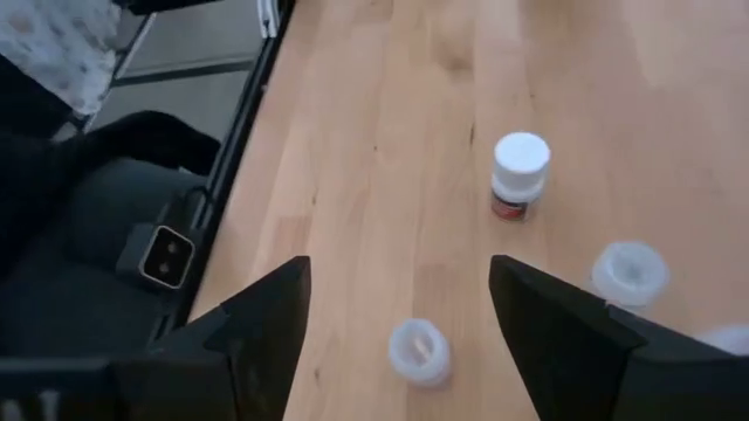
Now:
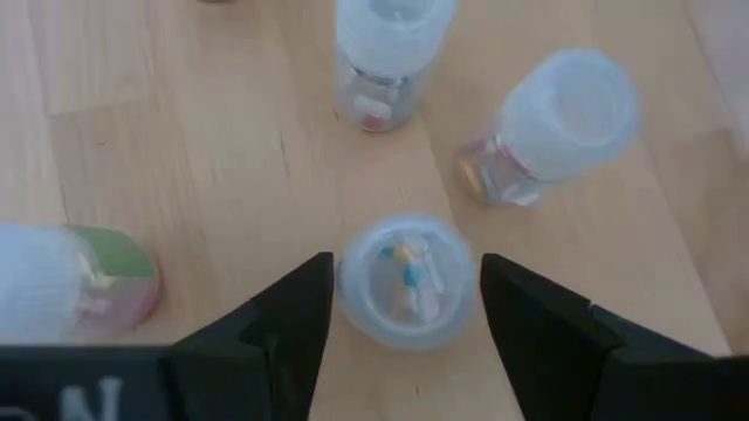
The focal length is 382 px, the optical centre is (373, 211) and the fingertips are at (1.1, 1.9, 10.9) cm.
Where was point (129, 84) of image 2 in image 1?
[456, 256]
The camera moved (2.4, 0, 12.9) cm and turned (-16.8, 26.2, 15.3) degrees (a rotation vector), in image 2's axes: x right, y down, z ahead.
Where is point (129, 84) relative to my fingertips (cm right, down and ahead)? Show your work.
In image 1: (456, 256)
Lens distortion: small
Without the rotation = (456, 256) rotated by (16.8, -26.2, -15.3) degrees = (273, 142)
Shift in x = 273 − 129 = 144 px
Pixels from centre = 273 − 373 = -100 px
Depth = (focal length × move right − pixels from centre × move ahead) ÷ shift = (382 × 2.4 − (-100) × 12.9) ÷ 144 = (916.8 − (-1290)) ÷ 144 = 2206.8 ÷ 144 = 15.3 cm
Right of the camera ≈ -9.9 cm
Down from the camera ≈ -5.2 cm
From the fingertips = (right, down, depth) − fingertips = (-9.9, -5.2, 15.3) − (1.1, 1.9, 10.9) = (-11.0, -7.1, 4.4) cm
Between the fingers? no
